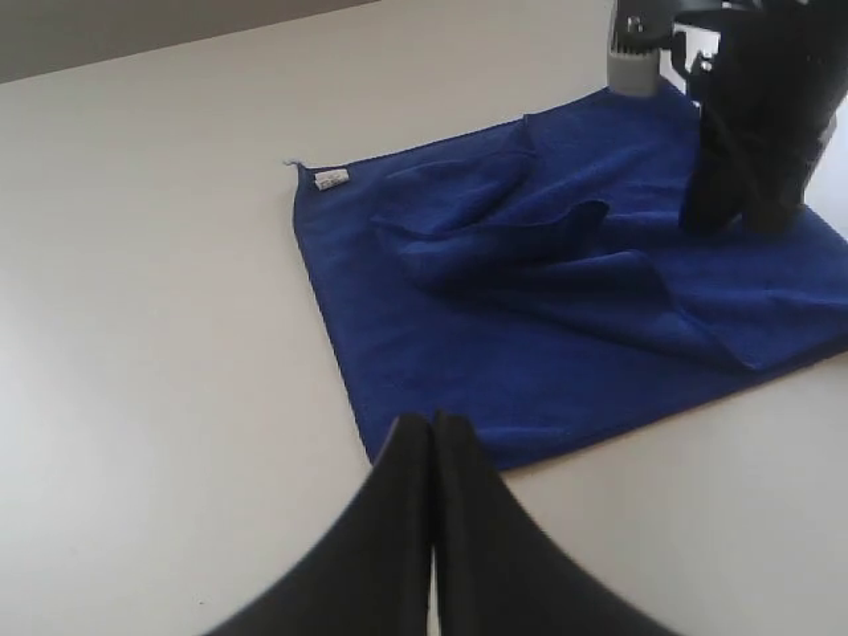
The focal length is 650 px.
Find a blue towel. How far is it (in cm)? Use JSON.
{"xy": [508, 277], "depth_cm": 42.0}
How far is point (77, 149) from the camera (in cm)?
58.1
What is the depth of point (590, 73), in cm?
60.8
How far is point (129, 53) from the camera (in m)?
0.69
